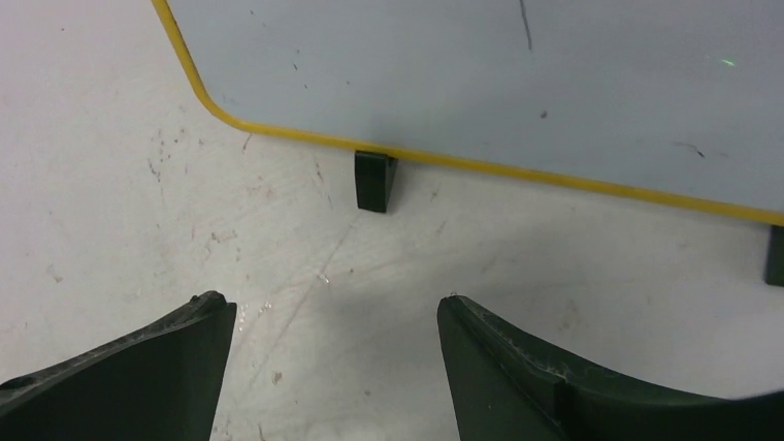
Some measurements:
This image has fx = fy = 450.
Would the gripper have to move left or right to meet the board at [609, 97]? right
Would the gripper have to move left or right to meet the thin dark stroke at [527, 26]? right
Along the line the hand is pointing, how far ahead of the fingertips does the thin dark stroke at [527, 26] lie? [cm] 4.5 centimeters
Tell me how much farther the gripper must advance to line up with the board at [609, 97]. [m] 0.040 meters
